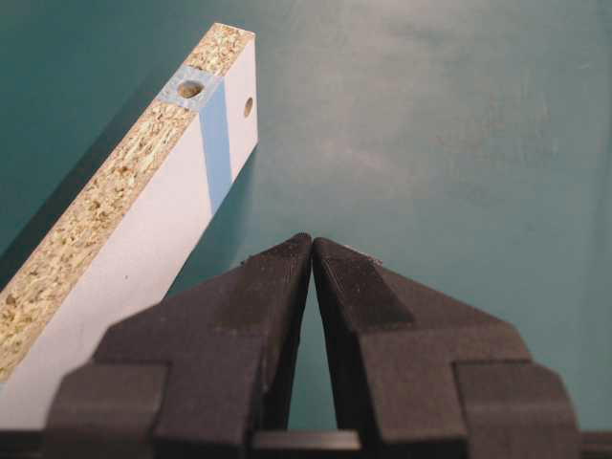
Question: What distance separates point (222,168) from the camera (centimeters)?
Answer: 22.1cm

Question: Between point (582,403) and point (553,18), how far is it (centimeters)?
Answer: 19.2cm

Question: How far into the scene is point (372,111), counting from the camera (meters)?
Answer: 0.260m

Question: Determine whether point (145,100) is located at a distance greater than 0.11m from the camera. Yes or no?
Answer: Yes

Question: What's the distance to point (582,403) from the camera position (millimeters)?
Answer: 191mm

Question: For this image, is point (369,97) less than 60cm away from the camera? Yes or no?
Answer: Yes

